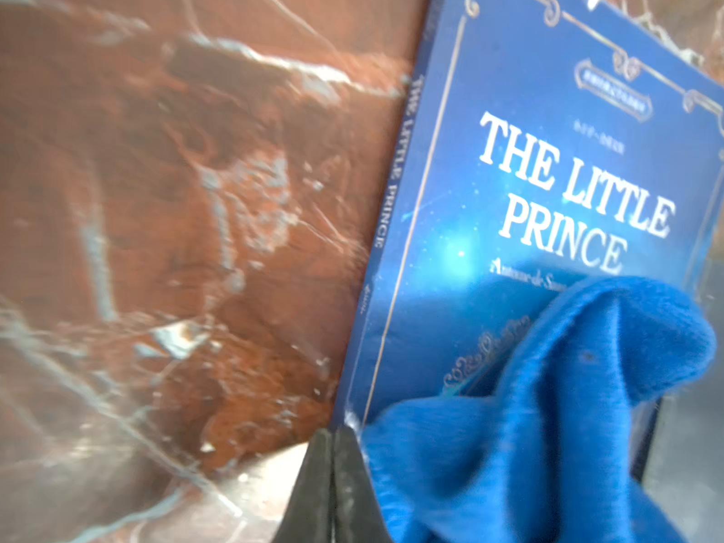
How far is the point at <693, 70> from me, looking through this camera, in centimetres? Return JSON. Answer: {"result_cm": 14.6}
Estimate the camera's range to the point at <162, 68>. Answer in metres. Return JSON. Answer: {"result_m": 0.071}
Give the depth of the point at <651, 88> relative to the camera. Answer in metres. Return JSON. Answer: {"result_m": 0.136}
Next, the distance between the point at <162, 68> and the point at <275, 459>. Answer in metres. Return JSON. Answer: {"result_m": 0.109}
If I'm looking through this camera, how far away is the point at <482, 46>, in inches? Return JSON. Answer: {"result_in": 4.1}
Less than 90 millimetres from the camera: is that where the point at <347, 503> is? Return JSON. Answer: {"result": true}
